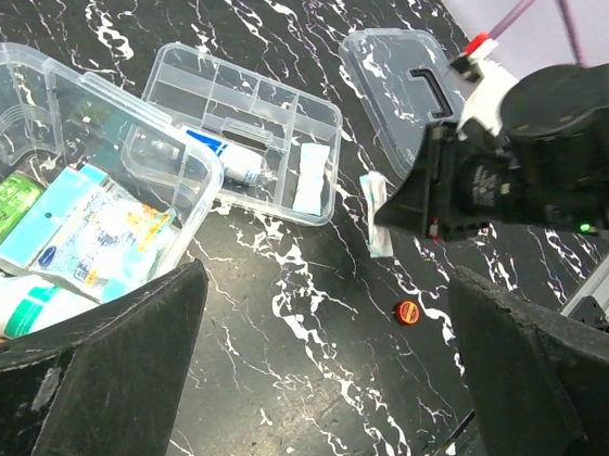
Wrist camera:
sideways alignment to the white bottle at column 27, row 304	7.9 in to the left.
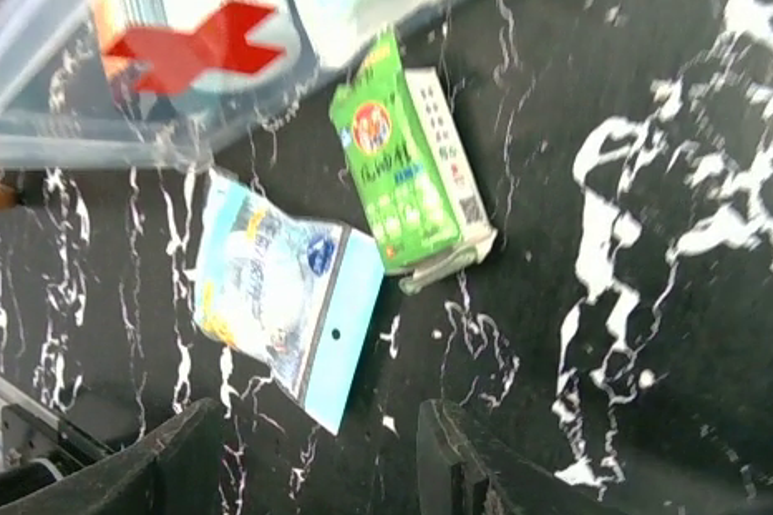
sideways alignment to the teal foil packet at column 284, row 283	0.7 in to the left.
